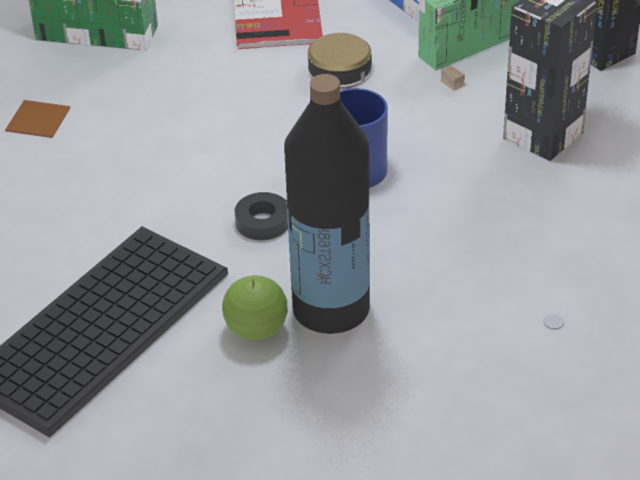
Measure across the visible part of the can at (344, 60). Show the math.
Actual size ≈ 8.3 cm
Edges: (308, 60), (371, 60)
Apparent size = 371 − 308 = 63 px
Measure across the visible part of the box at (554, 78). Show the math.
Actual size ≈ 10.1 cm
Edges: (507, 76), (588, 81)
Apparent size = √((588 − 507)² + (81 − 76)²) = 81 px
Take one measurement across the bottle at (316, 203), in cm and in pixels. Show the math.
Actual size ≈ 8.6 cm
Edges: (287, 204), (369, 203)
Apparent size = √((369 − 287)² + (204 − 203)²) = 82 px
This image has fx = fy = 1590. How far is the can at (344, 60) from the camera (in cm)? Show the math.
Distance = focal length × actual size / apparent size = 1590 × 8.3 / 63 = 209.5 cm
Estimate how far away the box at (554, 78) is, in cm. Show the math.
Distance = focal length × actual size / apparent size = 1590 × 10.1 / 81 = 198.3 cm
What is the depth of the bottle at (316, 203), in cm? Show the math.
Distance = focal length × actual size / apparent size = 1590 × 8.6 / 82 = 166.8 cm
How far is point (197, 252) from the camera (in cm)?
186.5
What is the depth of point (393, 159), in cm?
198.4
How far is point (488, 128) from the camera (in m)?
2.026
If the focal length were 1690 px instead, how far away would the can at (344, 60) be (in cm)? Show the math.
Distance = focal length × actual size / apparent size = 1690 × 8.3 / 63 = 222.7 cm
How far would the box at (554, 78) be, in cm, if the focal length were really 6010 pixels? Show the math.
Distance = focal length × actual size / apparent size = 6010 × 10.1 / 81 = 749.4 cm
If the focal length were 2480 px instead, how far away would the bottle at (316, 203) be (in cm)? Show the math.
Distance = focal length × actual size / apparent size = 2480 × 8.6 / 82 = 260.1 cm
